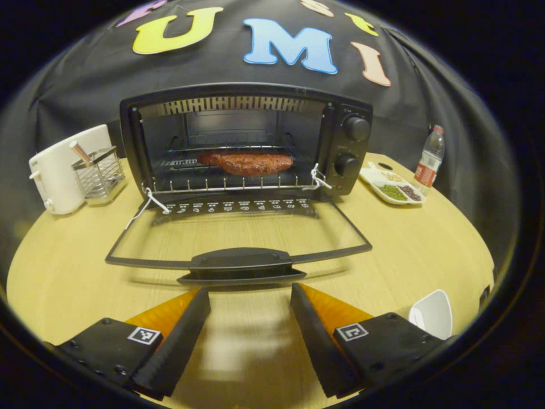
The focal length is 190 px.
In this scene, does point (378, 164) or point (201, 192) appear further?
point (378, 164)

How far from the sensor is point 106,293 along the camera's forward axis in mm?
118

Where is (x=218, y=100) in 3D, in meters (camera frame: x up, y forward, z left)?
(0.145, 0.180, 0.060)

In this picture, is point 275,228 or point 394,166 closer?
point 275,228

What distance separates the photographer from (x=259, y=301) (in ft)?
0.51

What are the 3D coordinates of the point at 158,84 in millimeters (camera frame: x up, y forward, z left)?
(452, 376, 346)

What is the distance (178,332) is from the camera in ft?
0.21

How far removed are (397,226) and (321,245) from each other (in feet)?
0.59

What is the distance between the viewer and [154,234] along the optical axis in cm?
21.8

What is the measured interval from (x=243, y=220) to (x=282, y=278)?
0.14m

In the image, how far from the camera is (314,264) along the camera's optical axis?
206mm

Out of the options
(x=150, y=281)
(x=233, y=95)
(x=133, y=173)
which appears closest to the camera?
(x=150, y=281)

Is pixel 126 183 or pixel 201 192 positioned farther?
pixel 126 183

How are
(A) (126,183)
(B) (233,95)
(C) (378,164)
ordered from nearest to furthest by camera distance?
(B) (233,95)
(A) (126,183)
(C) (378,164)

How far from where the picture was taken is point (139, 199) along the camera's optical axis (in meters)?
0.29

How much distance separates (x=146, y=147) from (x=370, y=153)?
0.79m

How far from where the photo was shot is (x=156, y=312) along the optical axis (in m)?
0.08

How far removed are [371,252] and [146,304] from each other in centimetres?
29.1

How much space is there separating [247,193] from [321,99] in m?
0.19

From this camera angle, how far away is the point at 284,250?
21.7cm

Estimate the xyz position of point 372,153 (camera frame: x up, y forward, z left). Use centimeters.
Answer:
(25.3, 68.8, -44.8)

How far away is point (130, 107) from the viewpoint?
0.15 metres

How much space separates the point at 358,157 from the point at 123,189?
48.9 cm
